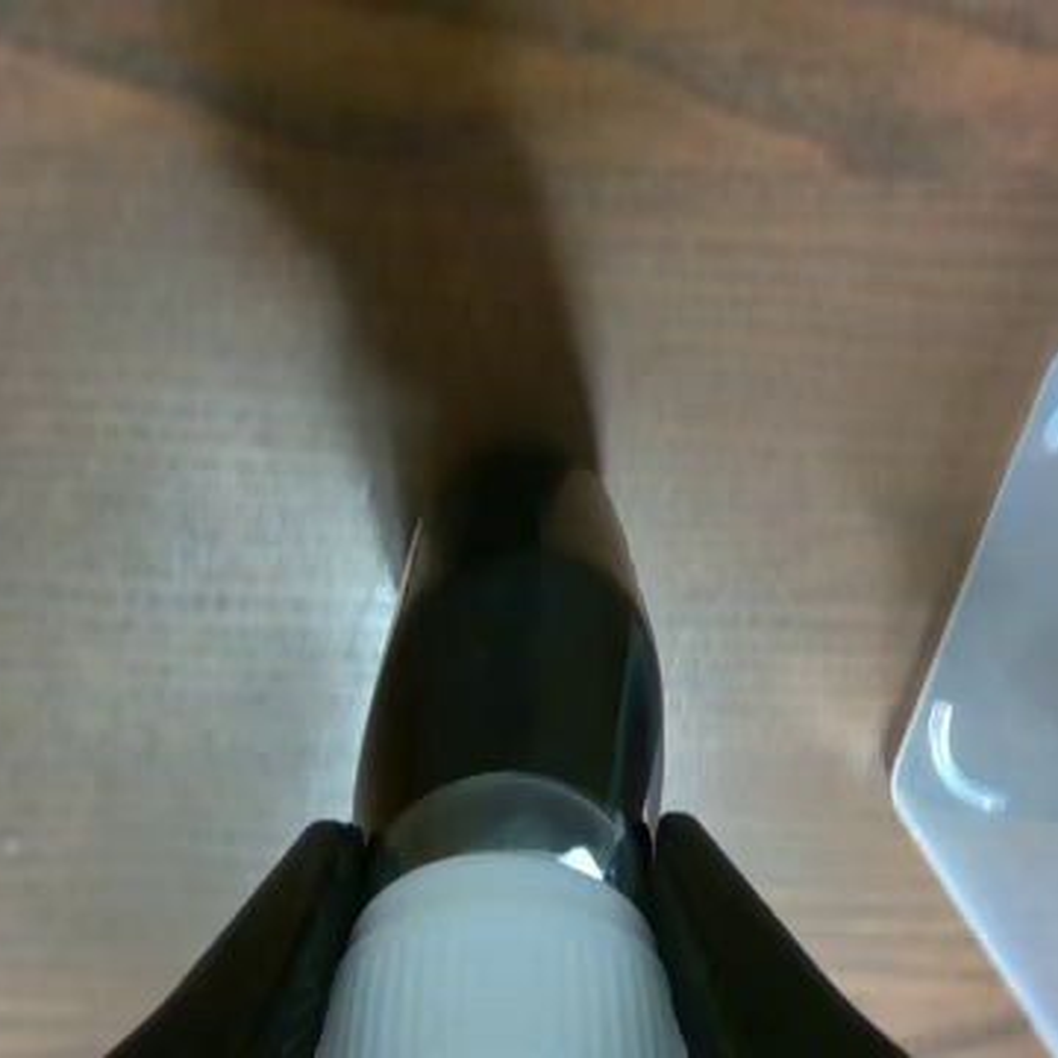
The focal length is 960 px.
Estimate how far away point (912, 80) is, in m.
0.143
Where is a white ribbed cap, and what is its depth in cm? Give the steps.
Pixel: (501, 968)
Endpoints: (348, 955), (653, 955)
Size in the image = 653 - 348 = 305 px
Real size: about 2.4 cm
Depth = focal length * real size / size in the image = 960 * 2.4 / 305 = 7.6 cm
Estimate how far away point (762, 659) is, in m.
0.182
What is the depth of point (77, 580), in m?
0.164
